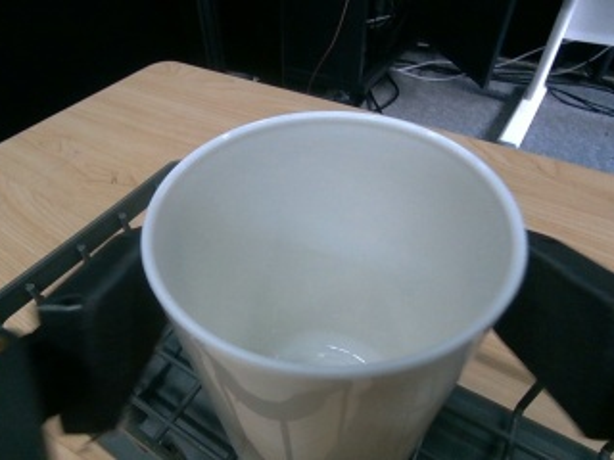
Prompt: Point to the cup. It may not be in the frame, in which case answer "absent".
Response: (329, 240)

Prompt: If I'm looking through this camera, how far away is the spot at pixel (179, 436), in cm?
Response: around 17.3 cm

